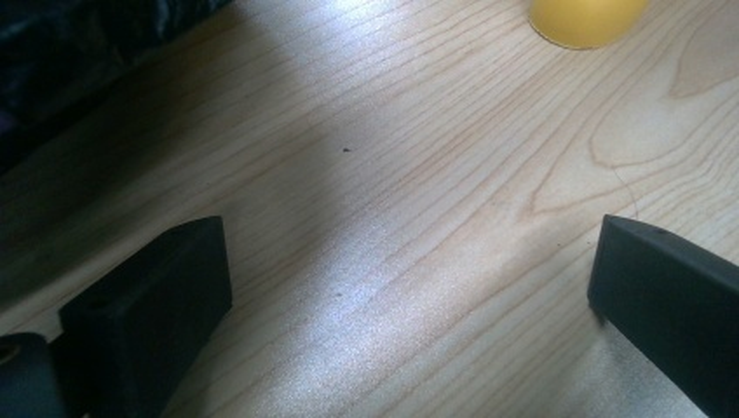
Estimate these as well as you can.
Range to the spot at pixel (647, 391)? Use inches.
3.6 inches
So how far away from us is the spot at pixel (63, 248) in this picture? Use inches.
4.2 inches
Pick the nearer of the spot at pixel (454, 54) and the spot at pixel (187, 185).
The spot at pixel (187, 185)
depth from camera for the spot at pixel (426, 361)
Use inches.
3.7 inches
